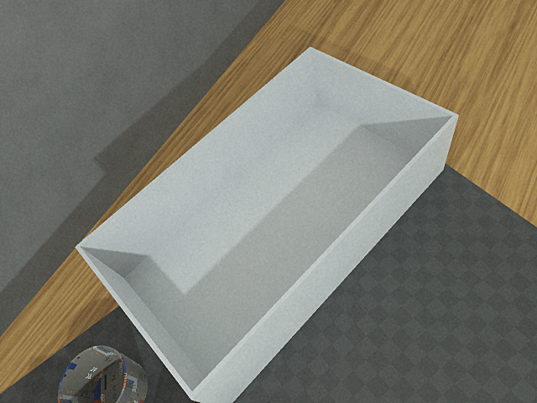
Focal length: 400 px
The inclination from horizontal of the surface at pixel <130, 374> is 86°.
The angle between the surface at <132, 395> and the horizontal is 85°.
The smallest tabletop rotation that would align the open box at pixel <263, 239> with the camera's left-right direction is 45°.
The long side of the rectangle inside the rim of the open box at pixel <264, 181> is 12.4 inches.
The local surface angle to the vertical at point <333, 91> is 0°.
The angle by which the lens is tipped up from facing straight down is 34°.
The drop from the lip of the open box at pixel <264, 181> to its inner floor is 3.2 inches.
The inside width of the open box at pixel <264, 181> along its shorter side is 6.8 inches.
